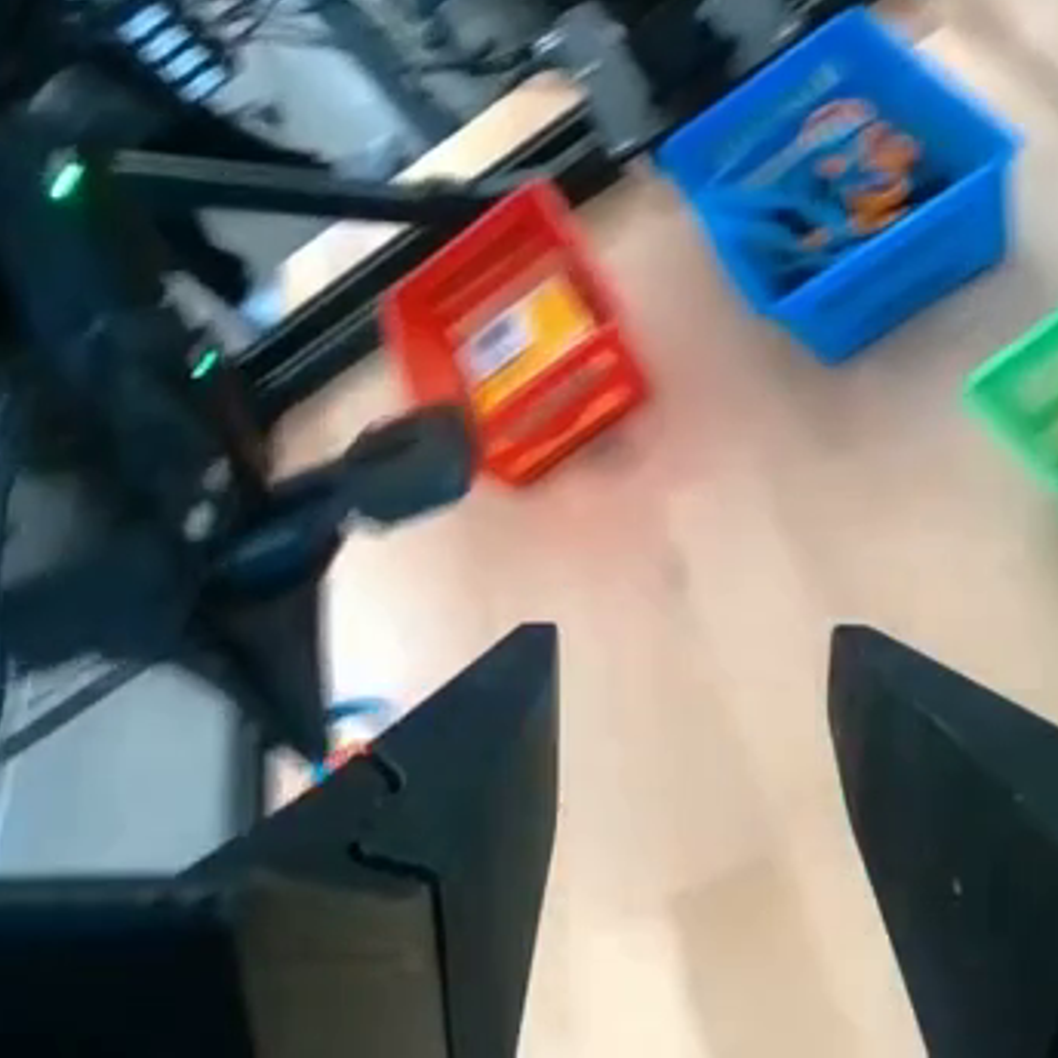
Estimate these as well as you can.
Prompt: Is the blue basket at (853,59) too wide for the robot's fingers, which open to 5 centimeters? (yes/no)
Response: Yes.

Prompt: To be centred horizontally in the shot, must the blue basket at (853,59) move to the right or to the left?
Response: Left.

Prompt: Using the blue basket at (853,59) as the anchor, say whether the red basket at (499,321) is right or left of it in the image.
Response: Left.

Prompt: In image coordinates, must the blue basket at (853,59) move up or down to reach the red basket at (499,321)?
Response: Down.

